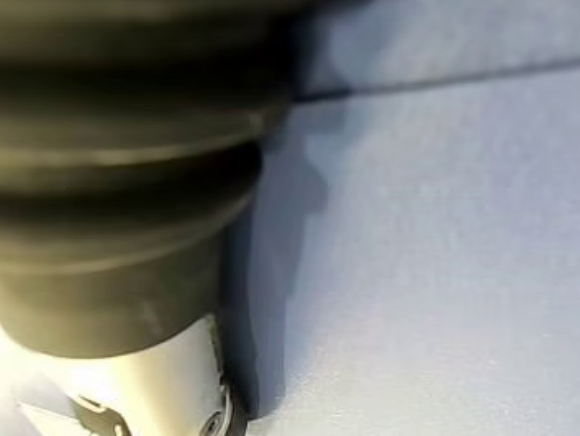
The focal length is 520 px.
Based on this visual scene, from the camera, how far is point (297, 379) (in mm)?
108

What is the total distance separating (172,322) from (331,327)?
2.8 cm

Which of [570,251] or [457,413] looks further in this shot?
[457,413]

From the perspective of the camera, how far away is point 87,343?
9.4cm

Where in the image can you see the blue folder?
(561, 366)

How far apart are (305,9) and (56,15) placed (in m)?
0.03

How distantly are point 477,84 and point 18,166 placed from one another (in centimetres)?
5.3

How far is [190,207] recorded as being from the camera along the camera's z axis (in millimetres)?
77

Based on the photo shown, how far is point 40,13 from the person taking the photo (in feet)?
0.16

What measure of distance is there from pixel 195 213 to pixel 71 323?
0.03 meters

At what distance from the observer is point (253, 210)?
94 mm

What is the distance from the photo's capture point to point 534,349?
0.07 meters

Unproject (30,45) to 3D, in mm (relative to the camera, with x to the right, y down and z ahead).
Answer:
(-22, -15, 51)

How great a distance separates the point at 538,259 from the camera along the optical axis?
0.06 metres

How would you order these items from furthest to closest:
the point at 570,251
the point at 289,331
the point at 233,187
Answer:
1. the point at 289,331
2. the point at 233,187
3. the point at 570,251

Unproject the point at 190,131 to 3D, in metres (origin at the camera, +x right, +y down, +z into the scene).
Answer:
(-0.012, -0.010, 0.068)

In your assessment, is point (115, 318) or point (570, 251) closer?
point (570, 251)

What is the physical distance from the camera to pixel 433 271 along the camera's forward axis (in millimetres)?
76
